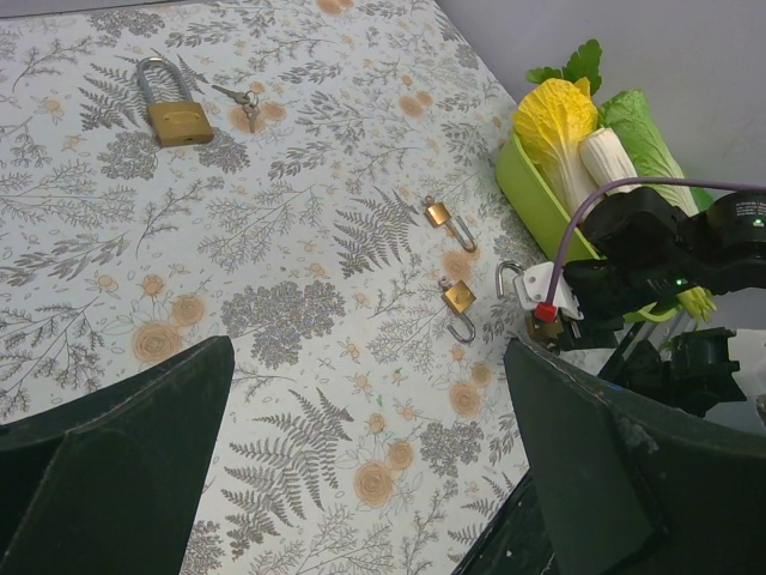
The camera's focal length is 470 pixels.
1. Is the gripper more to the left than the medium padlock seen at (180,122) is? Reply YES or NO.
NO
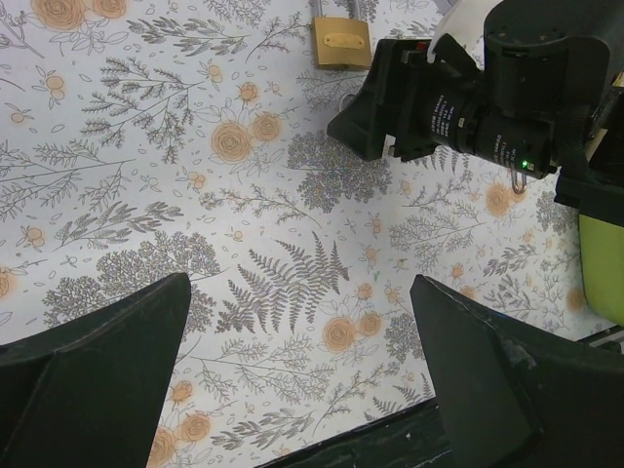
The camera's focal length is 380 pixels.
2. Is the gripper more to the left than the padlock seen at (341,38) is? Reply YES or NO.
YES
